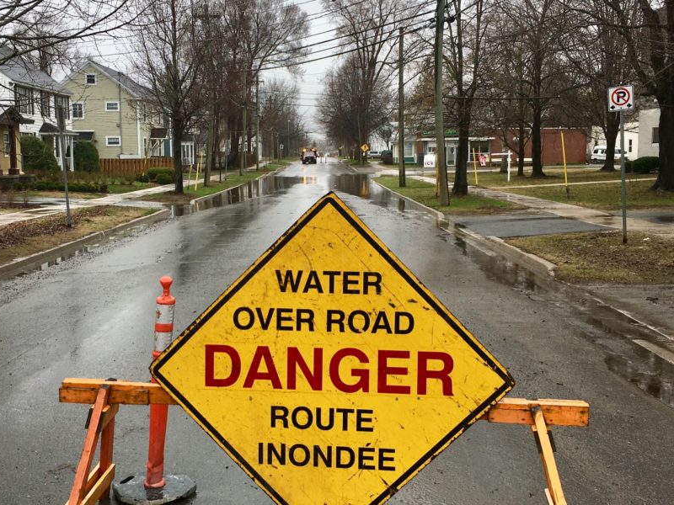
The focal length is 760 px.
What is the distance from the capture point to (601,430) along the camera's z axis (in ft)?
18.0

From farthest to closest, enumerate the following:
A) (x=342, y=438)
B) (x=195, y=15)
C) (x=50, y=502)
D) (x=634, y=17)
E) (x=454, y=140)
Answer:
(x=454, y=140)
(x=195, y=15)
(x=634, y=17)
(x=50, y=502)
(x=342, y=438)

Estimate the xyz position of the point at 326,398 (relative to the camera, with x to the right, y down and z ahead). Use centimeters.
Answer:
(-5, 64, 337)

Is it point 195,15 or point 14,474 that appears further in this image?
point 195,15

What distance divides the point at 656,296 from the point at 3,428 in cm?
824

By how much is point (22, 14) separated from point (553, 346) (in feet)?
33.9

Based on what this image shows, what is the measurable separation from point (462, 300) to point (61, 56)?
348 inches

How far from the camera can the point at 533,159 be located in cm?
4371

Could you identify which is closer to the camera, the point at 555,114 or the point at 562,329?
the point at 562,329

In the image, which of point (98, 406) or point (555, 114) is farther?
point (555, 114)

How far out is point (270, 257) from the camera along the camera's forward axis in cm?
337

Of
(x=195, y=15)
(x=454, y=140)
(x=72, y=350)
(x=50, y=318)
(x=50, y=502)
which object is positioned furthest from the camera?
(x=454, y=140)

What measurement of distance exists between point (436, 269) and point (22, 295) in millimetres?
6430

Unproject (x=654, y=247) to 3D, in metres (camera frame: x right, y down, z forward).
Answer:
(5.70, -0.10, 14.13)

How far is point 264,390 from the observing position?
3385 millimetres

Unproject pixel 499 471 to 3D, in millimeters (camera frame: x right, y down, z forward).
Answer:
(982, 1334, 4708)

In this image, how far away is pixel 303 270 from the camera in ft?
11.1

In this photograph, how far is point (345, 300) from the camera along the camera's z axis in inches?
132

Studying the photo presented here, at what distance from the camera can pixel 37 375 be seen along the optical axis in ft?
21.5

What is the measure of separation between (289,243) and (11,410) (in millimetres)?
3420

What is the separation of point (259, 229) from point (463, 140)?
14234mm

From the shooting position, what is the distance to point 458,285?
11227 millimetres

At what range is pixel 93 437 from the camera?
3.44m
